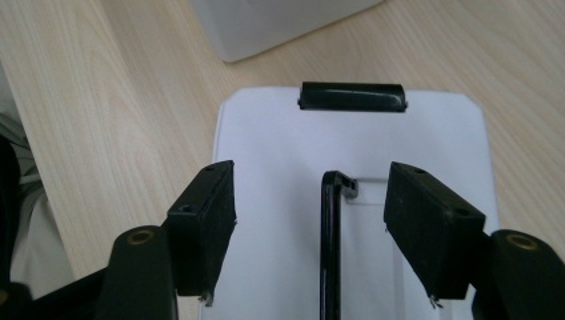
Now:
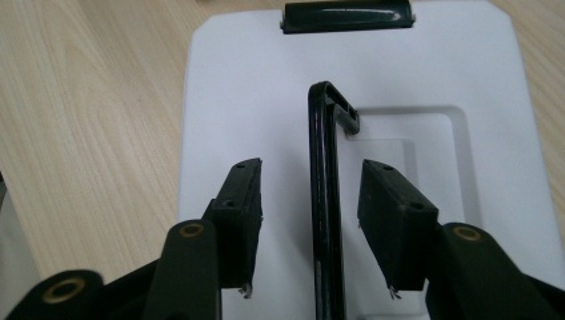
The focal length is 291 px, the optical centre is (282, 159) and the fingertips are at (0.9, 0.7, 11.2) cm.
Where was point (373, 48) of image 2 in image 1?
[373, 127]
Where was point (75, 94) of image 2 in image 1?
[116, 138]
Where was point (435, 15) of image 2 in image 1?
[423, 103]
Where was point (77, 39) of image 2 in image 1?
[119, 89]
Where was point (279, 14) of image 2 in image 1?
[297, 91]
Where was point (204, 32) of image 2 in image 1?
[233, 102]
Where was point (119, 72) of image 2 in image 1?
[155, 122]
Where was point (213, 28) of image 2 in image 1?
[241, 100]
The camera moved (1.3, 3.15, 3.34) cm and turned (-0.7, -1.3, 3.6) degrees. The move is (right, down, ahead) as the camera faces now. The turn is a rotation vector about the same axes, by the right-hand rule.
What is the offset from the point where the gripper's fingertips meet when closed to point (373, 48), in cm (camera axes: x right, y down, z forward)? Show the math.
In image 1: (373, 127)
Lens distortion: small
With the camera's turn undone = (373, 127) rotated by (0.7, 1.3, -3.6) degrees = (378, 117)
Parallax in y = 117 − 48 = 69 px
Pixels from centre = 117 − 159 = -42 px
Depth = (focal length × move down − pixels from centre × move ahead) / parallax = (291 × 3.15 − (-42) × 3.34) / 69 = (916.65 − (-140.28)) / 69 = 1056.93 / 69 = 15.3 cm
Right of the camera = (x − centre x) × depth / focal length = (373 − 282) × 15.3 / 291 = 4.8 cm
Down from the camera = (y − centre y) × depth / focal length = (48 − 159) × 15.3 / 291 = -5.8 cm
From the fingertips = (right, down, depth) − fingertips = (4.8, -5.8, 15.3) − (0.9, 0.7, 11.2) = (3.9, -6.5, 4.1) cm
Between the fingers? no
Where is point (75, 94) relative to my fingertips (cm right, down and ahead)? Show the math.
In image 1: (116, 138)
Lens distortion: small
With the camera's turn undone = (116, 138) rotated by (0.7, 1.3, -3.6) degrees = (123, 145)
Parallax in y = 145 − 94 = 51 px
Pixels from centre = 145 − 159 = -14 px
Depth = (focal length × move down − pixels from centre × move ahead) / parallax = (291 × 3.15 − (-14) × 3.34) / 51 = (916.65 − (-46.76)) / 51 = 963.41 / 51 = 18.9 cm
Right of the camera ≈ -13.6 cm
Down from the camera ≈ -4.3 cm
From the fingertips = (right, down, depth) − fingertips = (-13.6, -4.3, 18.9) − (0.9, 0.7, 11.2) = (-14.5, -5.0, 7.7) cm
Between the fingers? no
